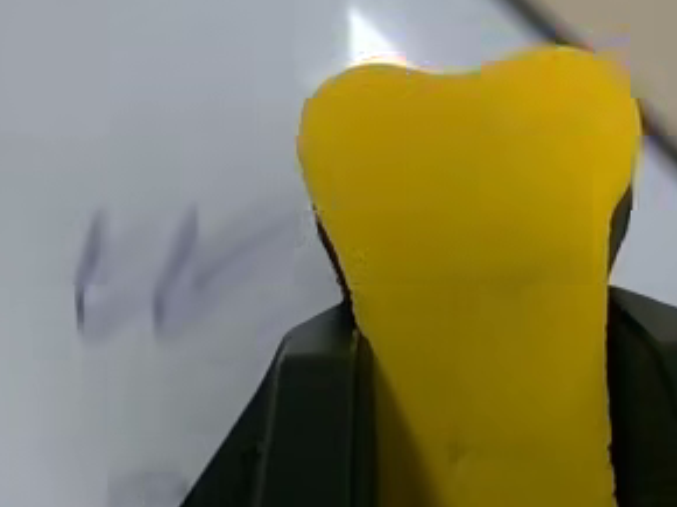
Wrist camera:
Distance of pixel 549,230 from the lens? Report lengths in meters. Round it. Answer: 0.08 meters
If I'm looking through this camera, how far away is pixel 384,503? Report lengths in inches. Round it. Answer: 3 inches
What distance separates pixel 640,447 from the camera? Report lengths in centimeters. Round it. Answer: 8 centimeters
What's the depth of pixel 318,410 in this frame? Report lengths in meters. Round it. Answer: 0.07 meters
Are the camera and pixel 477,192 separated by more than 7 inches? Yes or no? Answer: no
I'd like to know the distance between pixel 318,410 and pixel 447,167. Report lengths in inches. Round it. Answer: 1 inch
